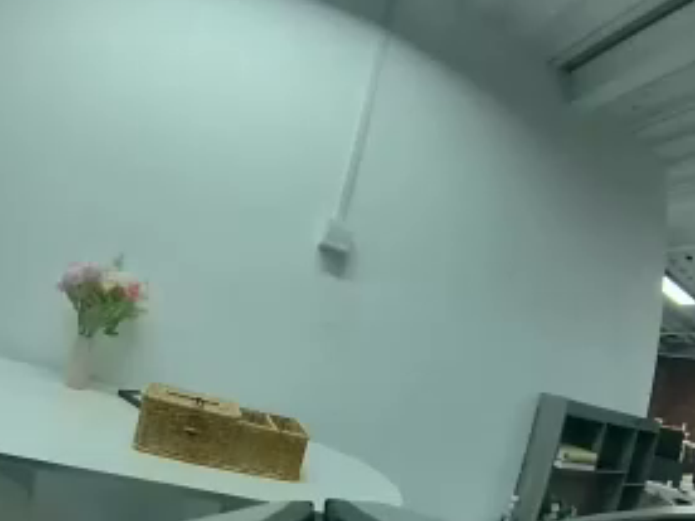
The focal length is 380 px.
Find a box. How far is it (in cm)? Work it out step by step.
Location: (222, 431)
Edges: (139, 416), (307, 452)
Span in the image = √((307 − 139)² + (452 − 416)²) = 172 px
True span ≈ 31.4 cm
Distance from the camera = focal length × true span ÷ span in the image = 380 × 31.4 ÷ 172 = 69.4 cm
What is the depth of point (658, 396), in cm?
366.4
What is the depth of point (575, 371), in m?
1.61
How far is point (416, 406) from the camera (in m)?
1.32
